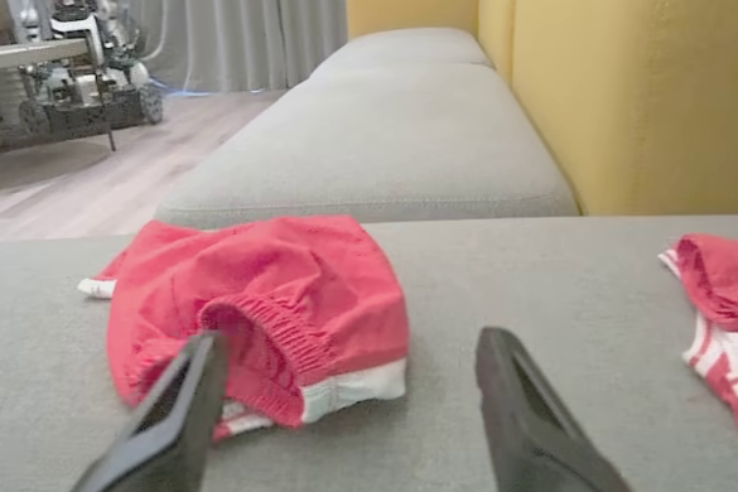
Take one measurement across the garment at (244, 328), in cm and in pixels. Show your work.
True size ~ 10.4 cm
Edges: (241, 226), (248, 429)
Size in the image = sqrt((248 - 241)**2 + (429 - 226)**2) = 203 px
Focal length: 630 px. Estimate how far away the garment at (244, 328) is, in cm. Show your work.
Depth = focal length * true size / size in the image = 630 * 10.4 / 203 = 32.3 cm
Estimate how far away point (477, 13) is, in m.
2.82
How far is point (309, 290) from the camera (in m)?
0.32
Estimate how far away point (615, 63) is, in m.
0.69
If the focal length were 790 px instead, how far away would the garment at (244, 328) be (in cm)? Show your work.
Depth = focal length * true size / size in the image = 790 * 10.4 / 203 = 40.5 cm
